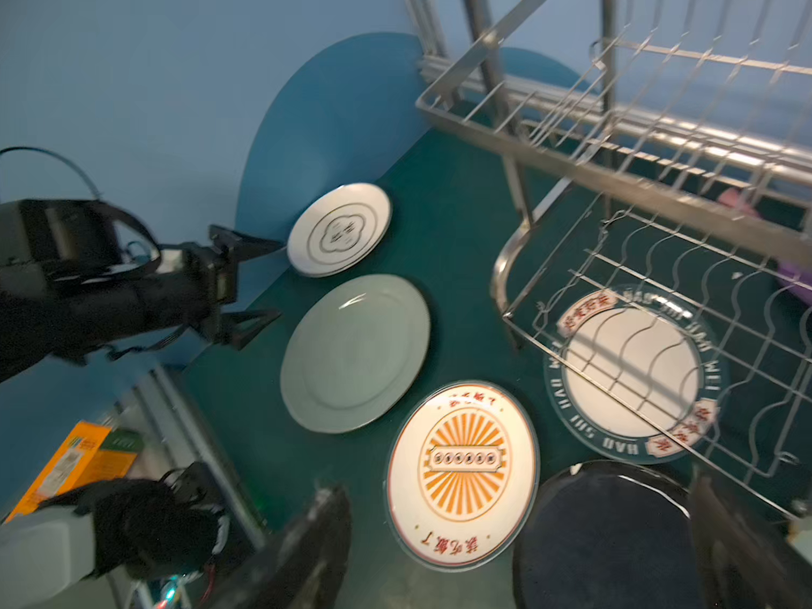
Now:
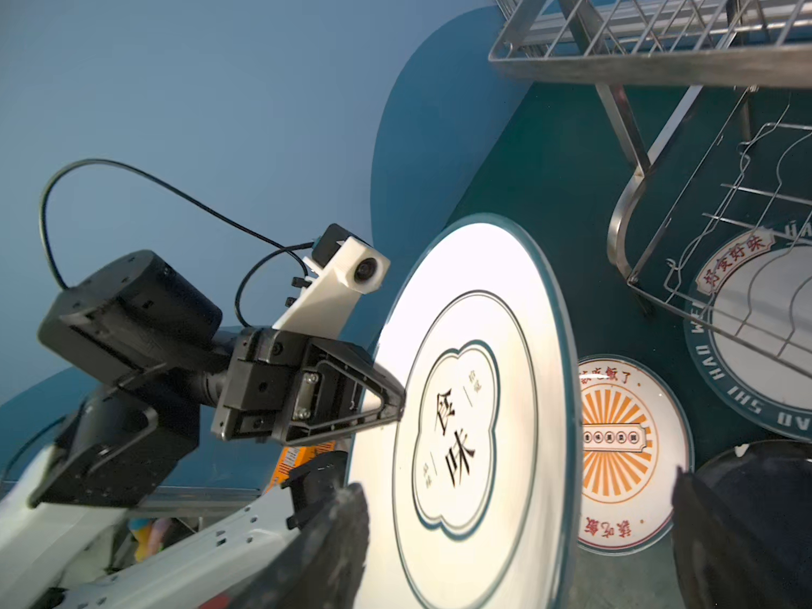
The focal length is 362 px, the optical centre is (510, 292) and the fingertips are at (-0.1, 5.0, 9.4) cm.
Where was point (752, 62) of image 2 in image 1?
[605, 179]
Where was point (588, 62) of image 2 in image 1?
[499, 139]
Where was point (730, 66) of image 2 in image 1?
[592, 177]
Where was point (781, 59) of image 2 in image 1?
[621, 183]
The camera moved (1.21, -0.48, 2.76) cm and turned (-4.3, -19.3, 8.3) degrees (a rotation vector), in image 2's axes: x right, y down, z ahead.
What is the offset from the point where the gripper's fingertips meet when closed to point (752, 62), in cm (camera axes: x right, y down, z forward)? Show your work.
Match in image 1: (605, 179)
Lens distortion: small, but non-square pixels can throw off triangulation
Depth ≈ 10.1 cm
Right of the camera ≈ 6.8 cm
Down from the camera ≈ -6.0 cm
From the fingertips = (right, down, depth) − fingertips = (6.8, -6.0, 10.1) − (-0.1, 5.0, 9.4) = (6.9, -11.0, 0.7) cm
Would the fingertips close on that exact spot? no
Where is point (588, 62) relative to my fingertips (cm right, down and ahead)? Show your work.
Match in image 1: (499, 139)
Lens distortion: small, but non-square pixels can throw off triangulation
Depth ≈ 14.3 cm
Right of the camera ≈ 3.1 cm
Down from the camera ≈ -8.5 cm
From the fingertips = (right, down, depth) − fingertips = (3.1, -8.5, 14.3) − (-0.1, 5.0, 9.4) = (3.2, -13.5, 4.9) cm
Would the fingertips close on that exact spot? no
